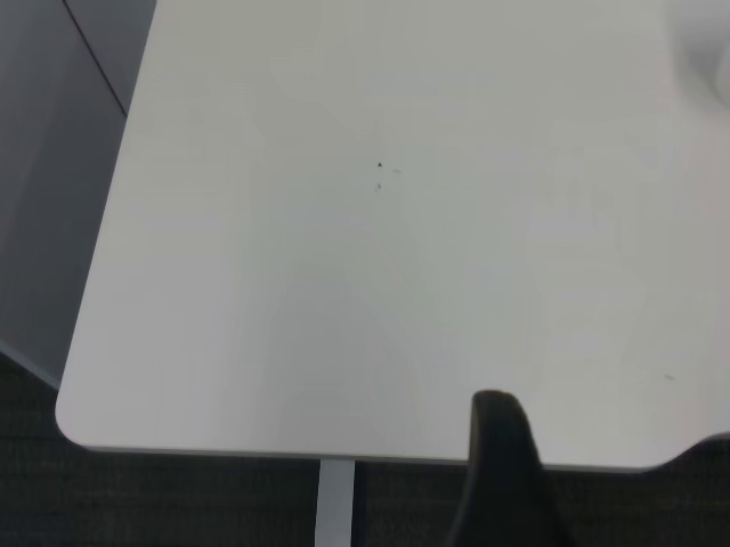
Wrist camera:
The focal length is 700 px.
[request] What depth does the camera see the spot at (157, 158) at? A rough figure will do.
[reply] Maybe 58 centimeters.
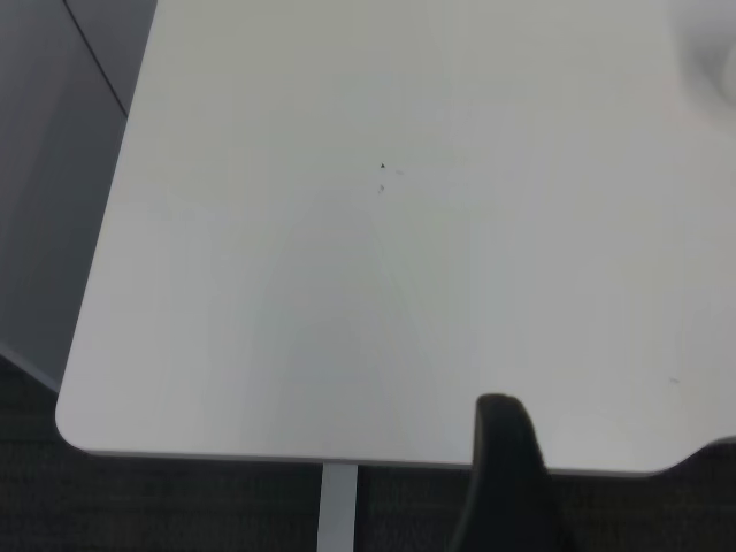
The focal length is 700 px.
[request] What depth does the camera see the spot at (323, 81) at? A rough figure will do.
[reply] Maybe 61 centimeters.
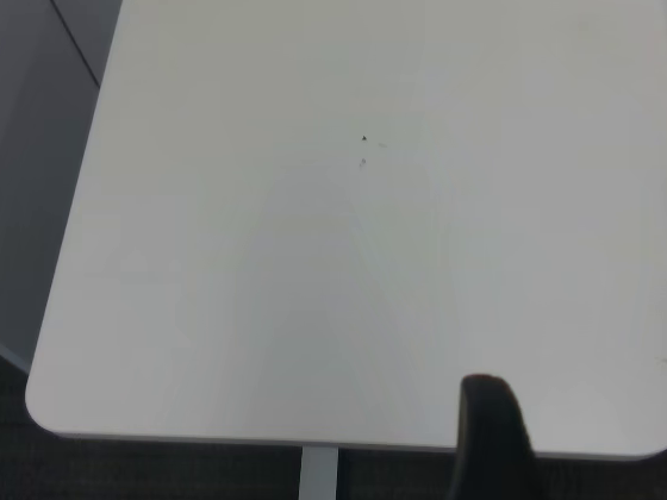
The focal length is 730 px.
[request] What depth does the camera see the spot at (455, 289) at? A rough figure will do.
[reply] Maybe 50 centimeters.
